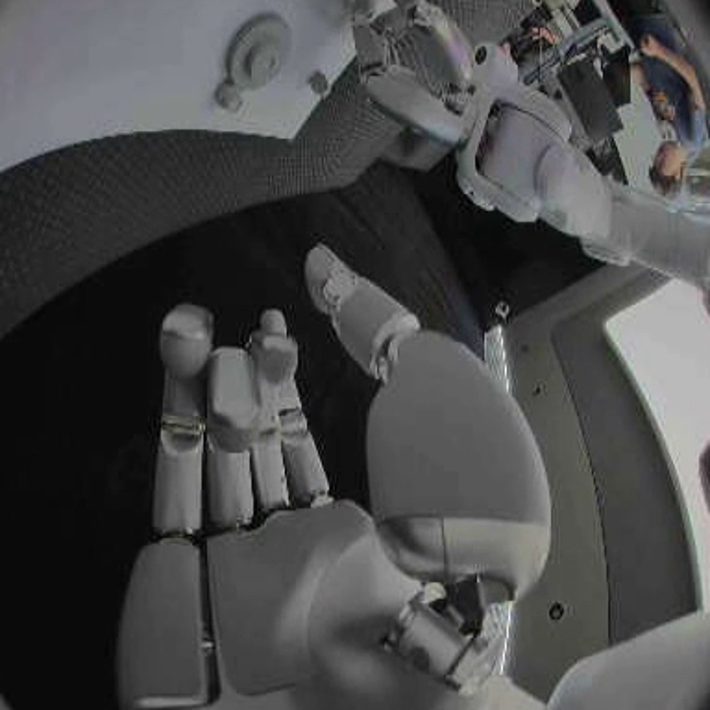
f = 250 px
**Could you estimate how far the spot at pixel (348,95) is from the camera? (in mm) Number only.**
308

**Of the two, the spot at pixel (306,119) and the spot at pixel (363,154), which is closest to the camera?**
spot at pixel (306,119)

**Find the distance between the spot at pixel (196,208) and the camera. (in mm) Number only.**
268

